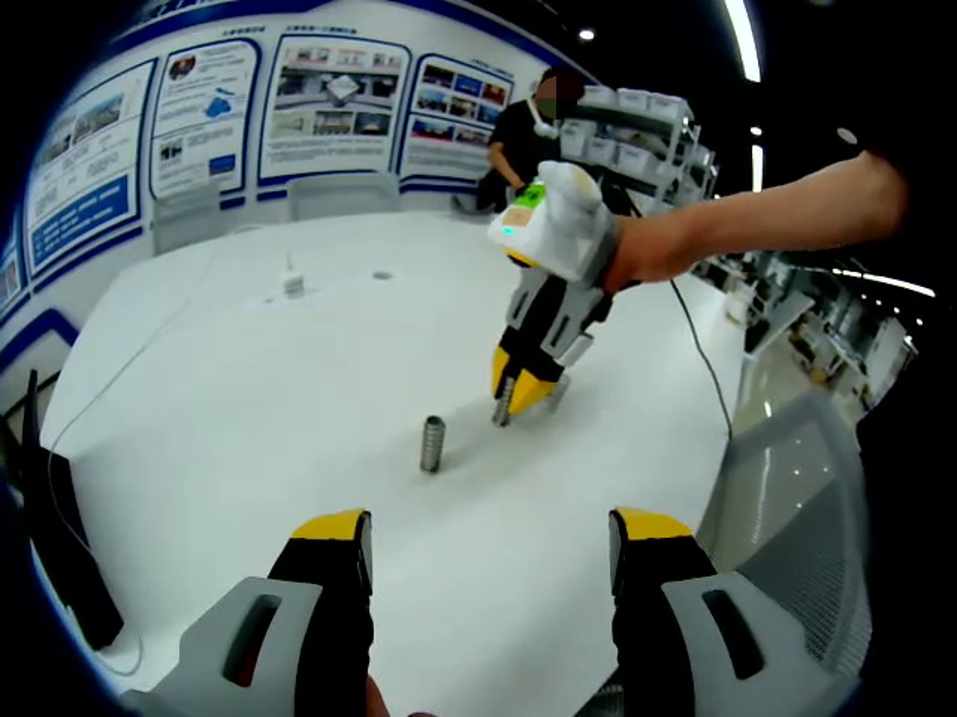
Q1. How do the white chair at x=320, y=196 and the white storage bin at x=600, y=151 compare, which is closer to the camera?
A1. The white chair.

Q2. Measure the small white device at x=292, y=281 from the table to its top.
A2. About 4.1cm.

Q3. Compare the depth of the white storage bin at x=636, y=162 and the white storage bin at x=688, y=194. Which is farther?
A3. The white storage bin at x=688, y=194.

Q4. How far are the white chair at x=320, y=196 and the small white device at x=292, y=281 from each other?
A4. About 68.9cm.

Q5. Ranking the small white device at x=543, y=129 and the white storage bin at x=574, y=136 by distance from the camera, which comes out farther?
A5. The white storage bin.

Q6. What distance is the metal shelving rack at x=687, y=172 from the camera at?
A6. About 201.7cm.

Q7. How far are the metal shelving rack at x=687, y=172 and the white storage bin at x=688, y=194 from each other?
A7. About 61.6cm.

